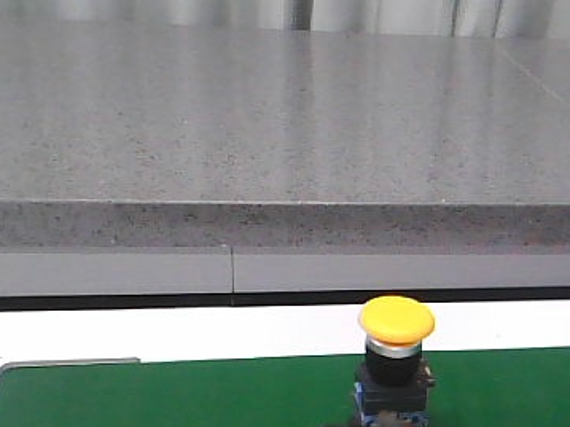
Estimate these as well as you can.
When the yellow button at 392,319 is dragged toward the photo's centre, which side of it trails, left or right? right
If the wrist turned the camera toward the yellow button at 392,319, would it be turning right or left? right
